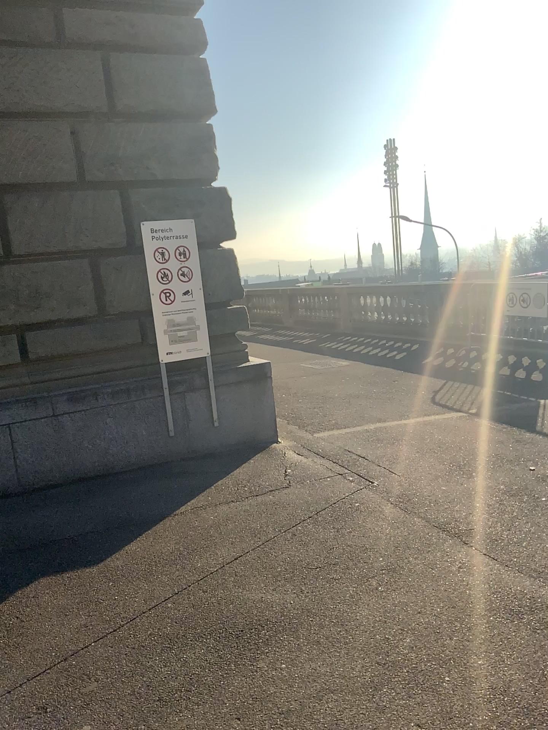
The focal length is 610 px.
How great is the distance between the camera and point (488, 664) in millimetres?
2266

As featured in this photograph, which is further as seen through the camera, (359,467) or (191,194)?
(191,194)

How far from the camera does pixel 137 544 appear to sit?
11.3ft

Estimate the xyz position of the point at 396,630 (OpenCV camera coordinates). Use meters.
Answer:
(0.51, 1.13, 2.52)

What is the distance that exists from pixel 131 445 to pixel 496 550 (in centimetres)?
286

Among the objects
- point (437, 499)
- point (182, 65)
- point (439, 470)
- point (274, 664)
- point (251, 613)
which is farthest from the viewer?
point (182, 65)

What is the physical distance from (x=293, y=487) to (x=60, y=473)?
5.84 feet

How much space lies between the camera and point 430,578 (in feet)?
9.51

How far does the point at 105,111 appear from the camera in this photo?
4.66 metres

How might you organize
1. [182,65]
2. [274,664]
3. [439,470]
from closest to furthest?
1. [274,664]
2. [439,470]
3. [182,65]

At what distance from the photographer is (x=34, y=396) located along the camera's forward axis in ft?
15.4

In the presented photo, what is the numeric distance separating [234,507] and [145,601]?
112cm

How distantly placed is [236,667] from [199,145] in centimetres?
394

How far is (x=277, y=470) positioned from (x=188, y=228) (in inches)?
79.1

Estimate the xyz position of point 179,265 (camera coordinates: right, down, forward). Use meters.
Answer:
(-0.73, -0.73, 4.80)

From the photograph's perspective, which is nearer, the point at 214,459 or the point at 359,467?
the point at 359,467

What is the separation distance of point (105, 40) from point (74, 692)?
4333mm

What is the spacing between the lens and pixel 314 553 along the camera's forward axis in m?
3.23

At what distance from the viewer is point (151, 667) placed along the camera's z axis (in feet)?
7.86

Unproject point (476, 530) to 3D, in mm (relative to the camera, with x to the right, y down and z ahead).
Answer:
(1078, 918, 3207)

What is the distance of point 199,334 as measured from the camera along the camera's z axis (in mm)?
4879

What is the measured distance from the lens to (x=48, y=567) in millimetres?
3256
